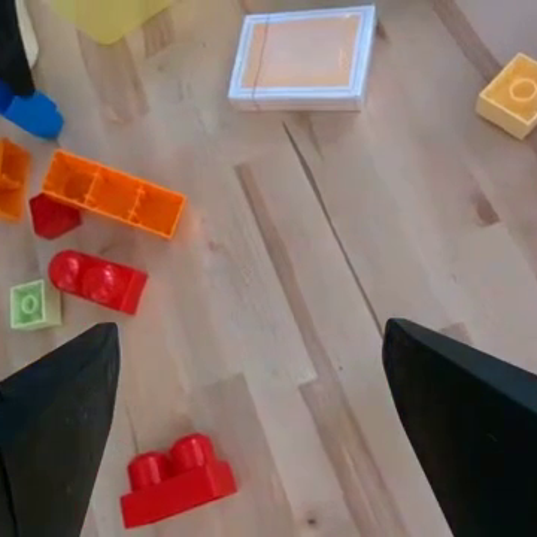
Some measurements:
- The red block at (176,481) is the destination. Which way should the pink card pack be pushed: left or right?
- Left
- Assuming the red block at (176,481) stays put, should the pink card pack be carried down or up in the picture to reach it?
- Down
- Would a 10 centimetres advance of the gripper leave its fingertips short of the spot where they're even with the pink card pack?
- Yes
